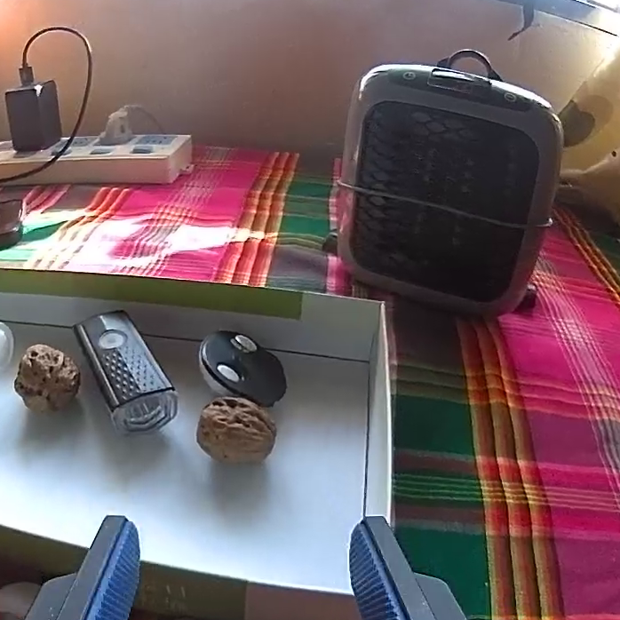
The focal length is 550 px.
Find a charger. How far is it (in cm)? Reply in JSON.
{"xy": [34, 116], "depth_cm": 44.7}
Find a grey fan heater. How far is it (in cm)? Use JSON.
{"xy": [453, 188], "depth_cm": 25.2}
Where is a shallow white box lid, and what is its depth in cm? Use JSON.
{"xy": [155, 499], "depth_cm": 20.3}
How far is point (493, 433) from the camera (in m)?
0.232
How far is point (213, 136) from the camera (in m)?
0.560
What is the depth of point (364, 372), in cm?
25.7
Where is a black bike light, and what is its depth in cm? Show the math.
Pixel: (126, 372)
Opposite edges: (97, 384), (155, 360)
Size in pixels = sqrt((155 - 97)**2 + (384 - 360)**2) = 63 px
Actual size ~ 2.6 cm
Depth = focal length * actual size / size in pixels = 550 * 2.6 / 63 = 22.7 cm
